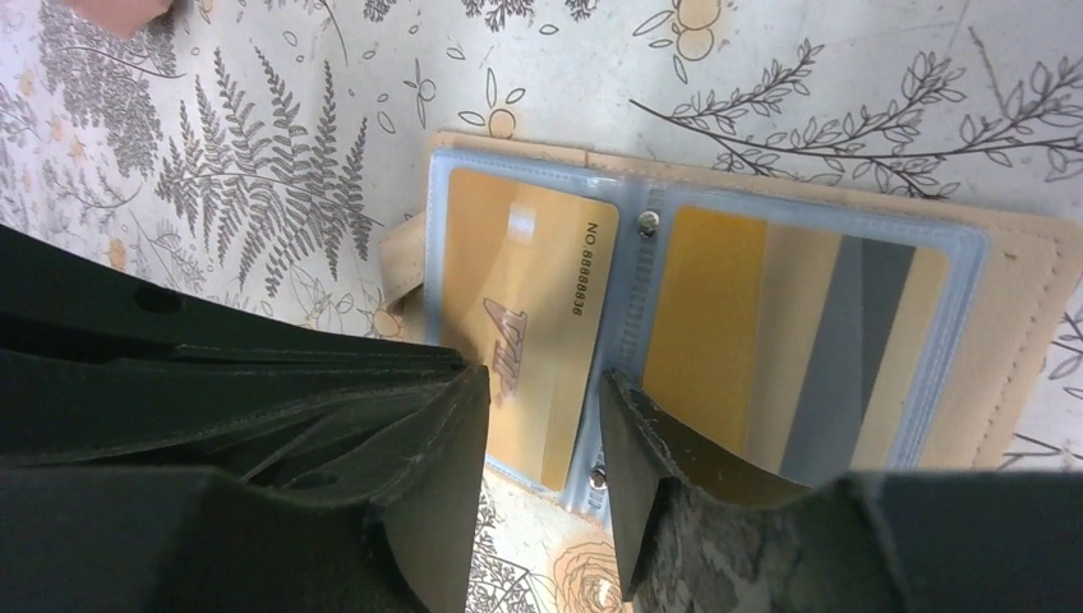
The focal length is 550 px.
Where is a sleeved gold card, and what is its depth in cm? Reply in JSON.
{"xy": [524, 268], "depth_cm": 15.6}
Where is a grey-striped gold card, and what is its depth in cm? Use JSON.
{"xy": [792, 332], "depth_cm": 12.2}
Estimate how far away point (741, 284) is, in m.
0.127
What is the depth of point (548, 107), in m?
0.153
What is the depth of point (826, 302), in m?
0.117
